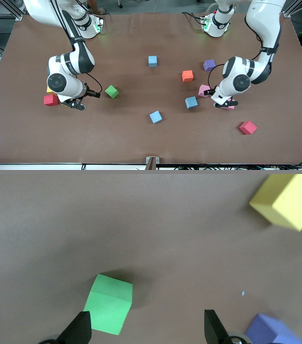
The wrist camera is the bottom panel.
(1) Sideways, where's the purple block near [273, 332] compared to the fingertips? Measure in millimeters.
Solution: 214 mm right to line up with the purple block near [273, 332].
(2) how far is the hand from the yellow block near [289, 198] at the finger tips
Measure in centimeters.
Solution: roughly 25 cm
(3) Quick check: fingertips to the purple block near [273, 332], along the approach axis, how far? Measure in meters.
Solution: Roughly 0.16 m.
